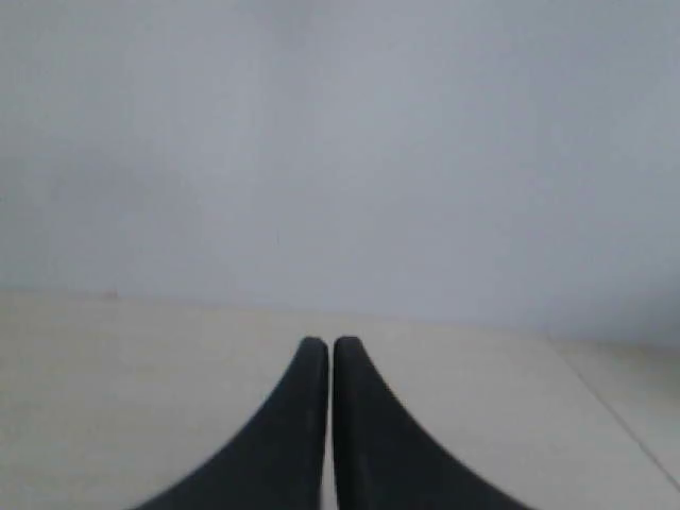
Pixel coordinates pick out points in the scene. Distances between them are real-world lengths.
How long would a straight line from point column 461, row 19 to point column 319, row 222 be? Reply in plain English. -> approx 24.1 centimeters
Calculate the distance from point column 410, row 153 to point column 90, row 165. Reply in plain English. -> 33.1 centimeters or so.
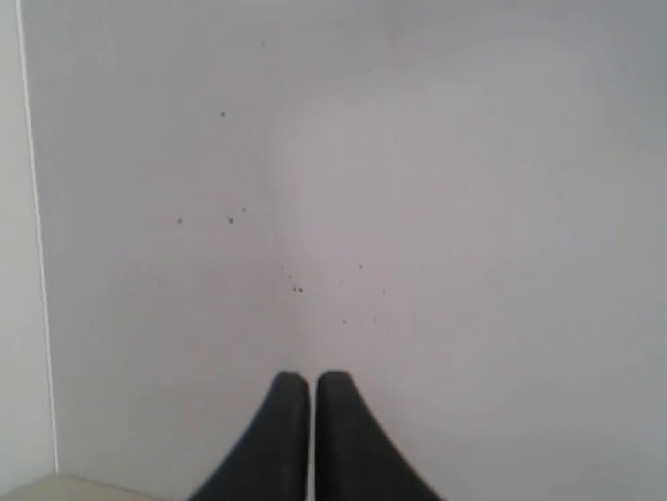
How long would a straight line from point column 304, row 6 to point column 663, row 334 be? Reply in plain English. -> approx 45.5 centimeters
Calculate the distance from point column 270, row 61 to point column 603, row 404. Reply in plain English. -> 46.8 centimeters or so.
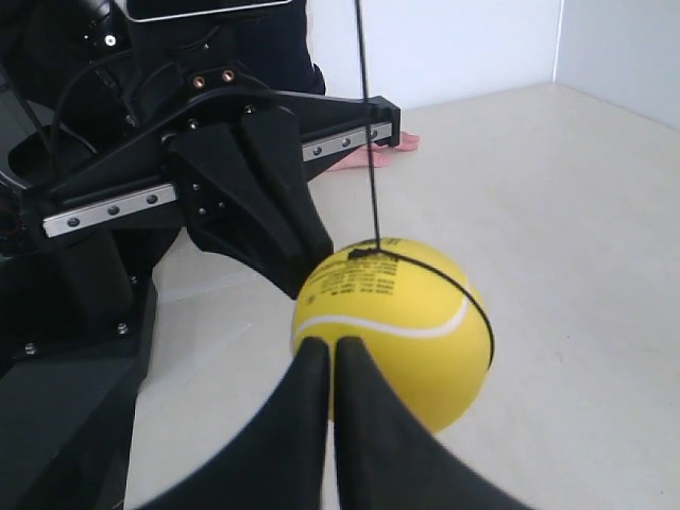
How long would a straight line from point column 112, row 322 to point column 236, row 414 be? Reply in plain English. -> approx 13.7 centimeters
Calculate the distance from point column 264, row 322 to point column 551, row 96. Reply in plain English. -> 68.6 centimeters or so.
